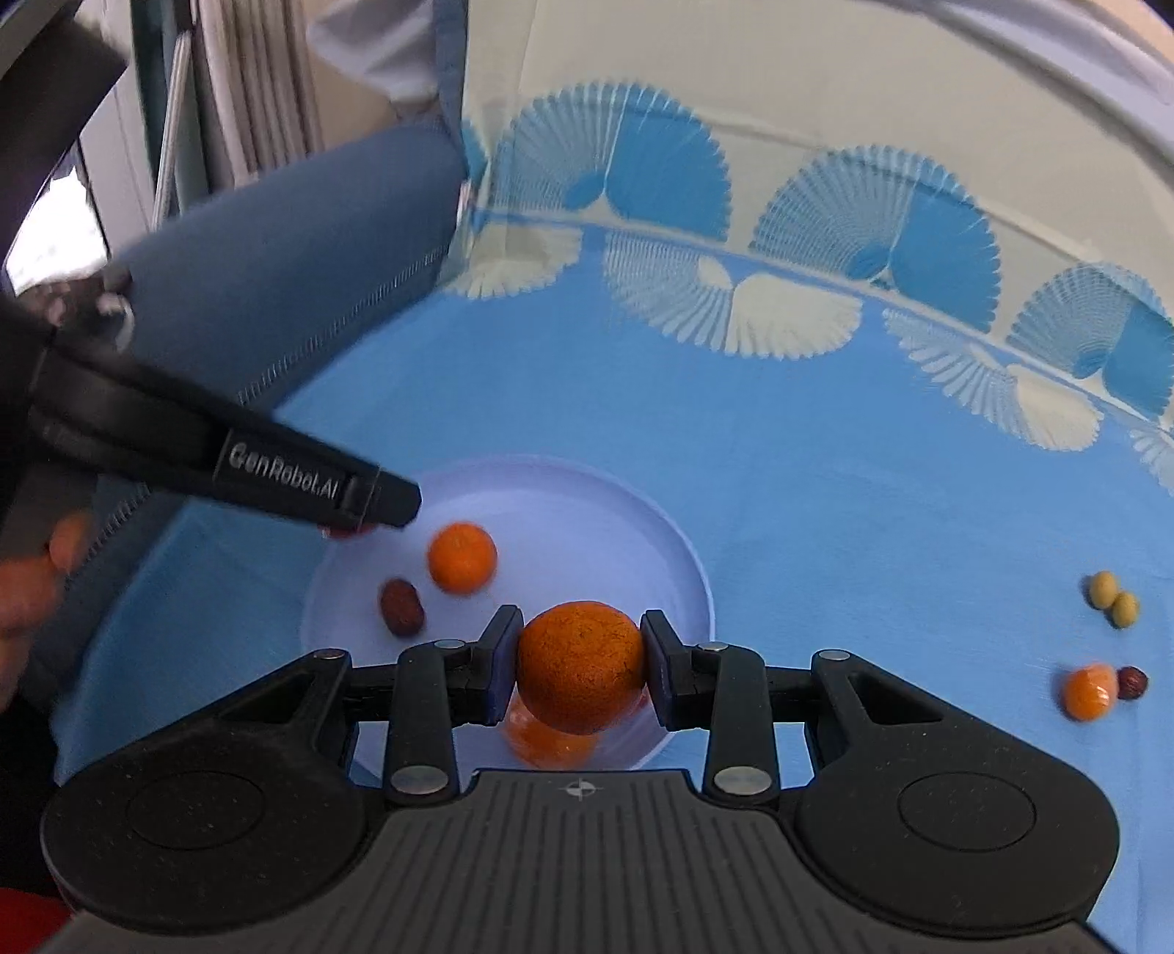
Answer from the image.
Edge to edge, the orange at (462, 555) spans 1.4 inches.
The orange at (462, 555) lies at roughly 10.7 inches from the camera.
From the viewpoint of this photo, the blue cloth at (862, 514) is 12.7 inches away.
